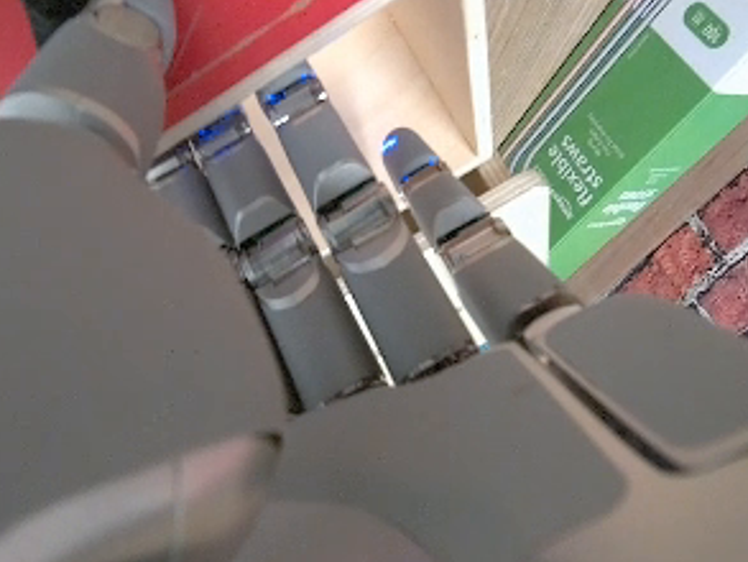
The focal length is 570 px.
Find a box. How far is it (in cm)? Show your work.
Pixel: (698, 42)
Opposite edges: (588, 37), (698, 158)
Apparent size = √((698 - 588)² + (158 - 37)²) = 164 px
Actual size ≈ 8.9 cm
Depth = focal length × actual size / apparent size = 570 × 8.9 / 164 = 30.9 cm
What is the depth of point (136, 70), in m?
0.095
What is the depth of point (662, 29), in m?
0.298
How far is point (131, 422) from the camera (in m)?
0.046
